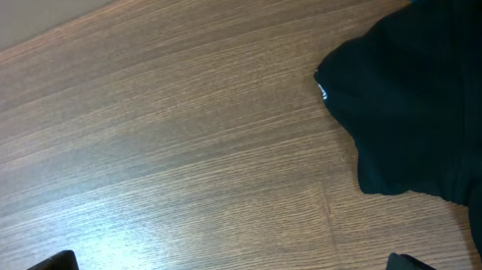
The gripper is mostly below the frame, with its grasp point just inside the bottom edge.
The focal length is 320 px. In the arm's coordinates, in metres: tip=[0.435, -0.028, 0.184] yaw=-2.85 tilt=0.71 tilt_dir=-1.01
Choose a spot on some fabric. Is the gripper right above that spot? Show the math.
Fabric: pixel (437, 84)
Spot straight below the gripper: (290, 246)
Error right in the image ≈ 0.126 m
Error up in the image ≈ 0.128 m
Image right, in the arm's axes = (cos(yaw), sin(yaw)) = (cos(-2.85), sin(-2.85)) = (-0.958, -0.287)
Image up, in the arm's axes = (-sin(yaw), cos(yaw)) = (0.287, -0.958)
Move = error right * image right + error up * image up = 0.126 * (-0.958, -0.287) + 0.128 * (0.287, -0.958) = (-0.084, -0.159) m
Target = tip + move = (0.435, -0.028) + (-0.084, -0.159) = (0.351, -0.187) m
Length of the move = sqrt((-0.084)^2 + (-0.159)^2) = 0.180 m
Lined up (within 0.02 m)? 0.180 >= 0.02, so no
